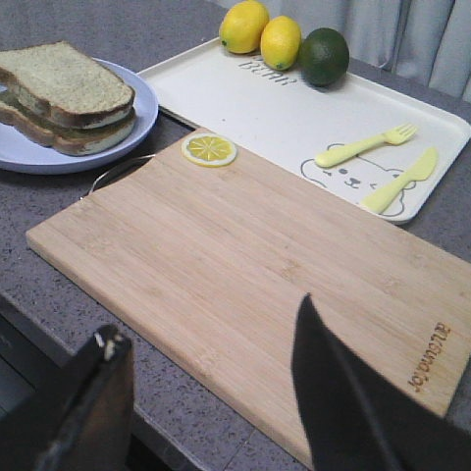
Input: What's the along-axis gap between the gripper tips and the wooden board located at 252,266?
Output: 0.262 meters
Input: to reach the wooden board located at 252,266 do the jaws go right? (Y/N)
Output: Y
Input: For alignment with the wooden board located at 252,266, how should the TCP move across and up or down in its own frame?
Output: right: 0.038 meters, down: 0.101 meters
